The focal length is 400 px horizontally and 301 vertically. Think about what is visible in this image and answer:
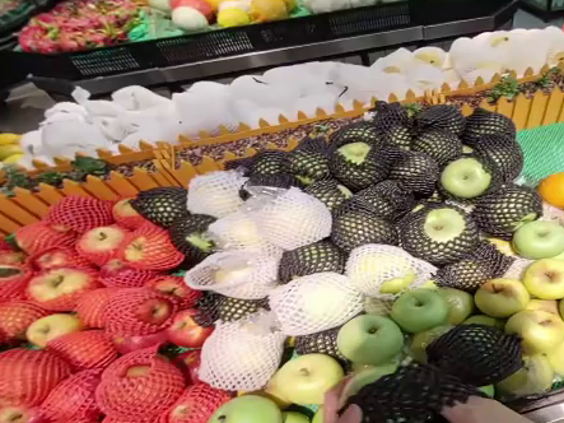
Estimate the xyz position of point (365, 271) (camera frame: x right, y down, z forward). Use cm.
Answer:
(9.6, 9.5, 48.5)

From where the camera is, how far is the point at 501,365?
357 millimetres

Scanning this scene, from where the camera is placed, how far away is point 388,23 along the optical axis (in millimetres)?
2392

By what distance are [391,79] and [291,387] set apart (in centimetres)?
87.1

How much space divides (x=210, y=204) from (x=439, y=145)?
0.37 metres

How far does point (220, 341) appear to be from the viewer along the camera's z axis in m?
0.50

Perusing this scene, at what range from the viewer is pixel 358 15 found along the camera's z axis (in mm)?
2338

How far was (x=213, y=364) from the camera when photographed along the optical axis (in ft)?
1.61

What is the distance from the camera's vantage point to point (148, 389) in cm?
49.3

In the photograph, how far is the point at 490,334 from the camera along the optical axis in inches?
15.17

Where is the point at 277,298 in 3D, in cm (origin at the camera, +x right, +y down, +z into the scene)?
(-0.6, 13.5, 48.9)

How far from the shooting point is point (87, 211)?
2.706 ft

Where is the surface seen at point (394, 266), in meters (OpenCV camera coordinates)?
(0.132, 0.086, 0.475)

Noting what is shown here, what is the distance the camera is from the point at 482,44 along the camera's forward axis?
1.08 m

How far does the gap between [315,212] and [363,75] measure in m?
0.57
